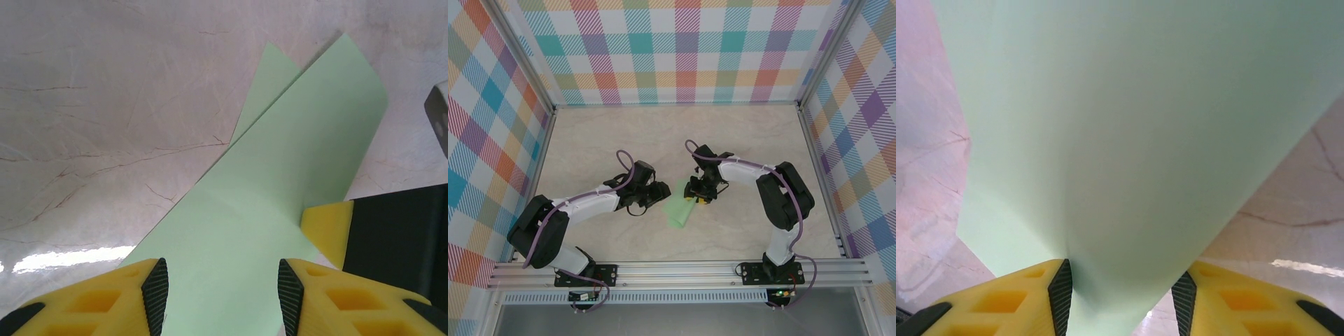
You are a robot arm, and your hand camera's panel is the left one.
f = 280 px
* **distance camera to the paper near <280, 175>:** 180 millimetres
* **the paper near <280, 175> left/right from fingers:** right by 39 millimetres
